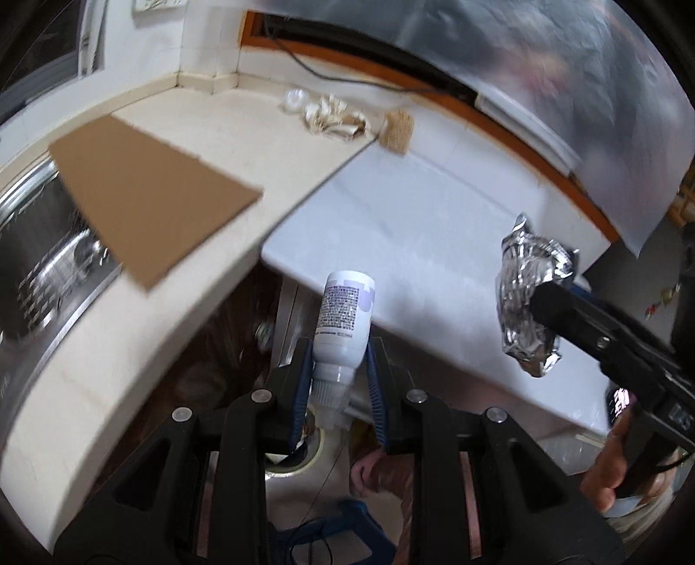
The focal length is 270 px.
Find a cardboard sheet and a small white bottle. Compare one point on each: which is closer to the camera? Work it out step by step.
Cardboard sheet: at (153, 203), depth ≈ 21.8 cm
Small white bottle: at (343, 324), depth ≈ 11.1 cm
Comparison: 11.1 < 21.8
Closer: small white bottle
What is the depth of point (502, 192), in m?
0.437
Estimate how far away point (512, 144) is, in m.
0.369
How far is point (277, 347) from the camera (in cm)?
44.0
